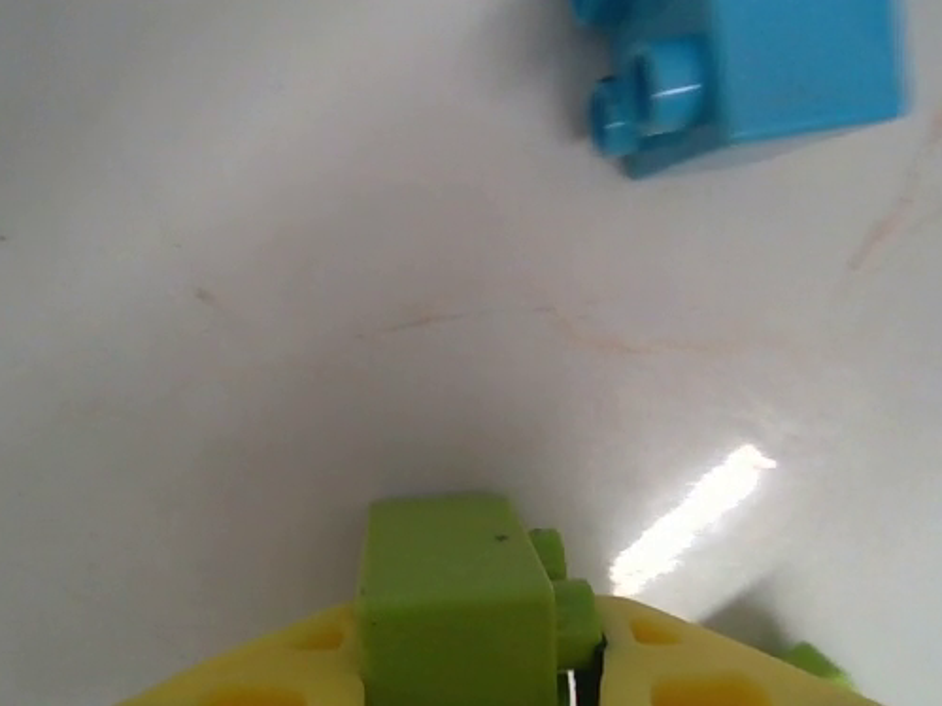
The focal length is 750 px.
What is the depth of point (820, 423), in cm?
10.9
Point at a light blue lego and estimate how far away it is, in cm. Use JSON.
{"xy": [752, 25], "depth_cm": 7.0}
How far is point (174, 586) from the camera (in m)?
0.101
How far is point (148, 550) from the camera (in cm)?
10.0
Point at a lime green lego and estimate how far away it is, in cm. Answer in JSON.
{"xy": [467, 629], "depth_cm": 7.0}
